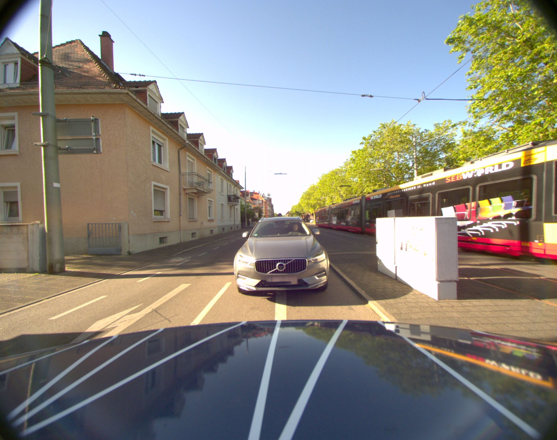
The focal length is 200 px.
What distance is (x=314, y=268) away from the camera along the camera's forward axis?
3554 millimetres

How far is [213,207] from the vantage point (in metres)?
21.0

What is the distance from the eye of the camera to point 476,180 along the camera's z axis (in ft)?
22.3

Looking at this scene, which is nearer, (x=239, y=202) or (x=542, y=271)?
(x=542, y=271)

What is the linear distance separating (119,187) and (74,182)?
2.13 metres

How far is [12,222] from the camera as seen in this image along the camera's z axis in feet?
31.3

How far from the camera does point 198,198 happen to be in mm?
17239

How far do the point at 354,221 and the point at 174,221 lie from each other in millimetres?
14761

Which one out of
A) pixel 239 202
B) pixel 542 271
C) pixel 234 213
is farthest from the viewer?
pixel 239 202

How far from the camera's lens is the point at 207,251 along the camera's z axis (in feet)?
37.6

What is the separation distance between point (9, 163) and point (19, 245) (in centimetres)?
697

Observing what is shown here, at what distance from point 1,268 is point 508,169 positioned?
1541cm

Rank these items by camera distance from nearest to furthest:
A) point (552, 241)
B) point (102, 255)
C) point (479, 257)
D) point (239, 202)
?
point (552, 241), point (479, 257), point (102, 255), point (239, 202)

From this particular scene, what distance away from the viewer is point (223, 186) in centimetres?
2505

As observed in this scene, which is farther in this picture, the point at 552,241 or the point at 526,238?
the point at 526,238

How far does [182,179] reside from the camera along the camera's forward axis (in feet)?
47.4

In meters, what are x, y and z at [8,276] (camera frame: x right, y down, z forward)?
(-8.05, 1.62, 5.80)

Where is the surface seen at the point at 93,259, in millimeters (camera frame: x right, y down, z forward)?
(-8302, 1669, 8744)

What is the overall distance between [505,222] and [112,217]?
15.1 m

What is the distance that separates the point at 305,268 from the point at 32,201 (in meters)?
13.6

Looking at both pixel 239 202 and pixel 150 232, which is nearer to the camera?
pixel 150 232

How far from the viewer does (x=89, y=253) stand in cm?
884

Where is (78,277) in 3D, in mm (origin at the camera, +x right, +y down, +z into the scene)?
(-6321, 1739, 6153)
